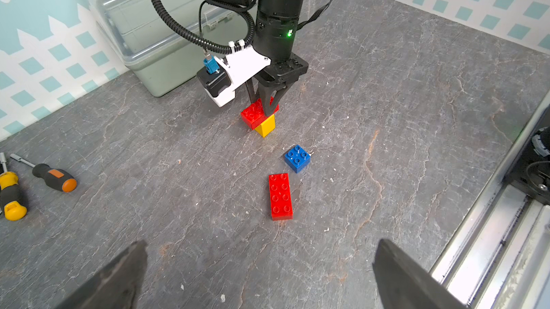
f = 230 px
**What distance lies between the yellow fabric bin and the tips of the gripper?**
The camera can't see the yellow fabric bin from here.

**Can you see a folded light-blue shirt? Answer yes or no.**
No.

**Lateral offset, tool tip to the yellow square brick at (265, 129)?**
Right: 1.2 centimetres.

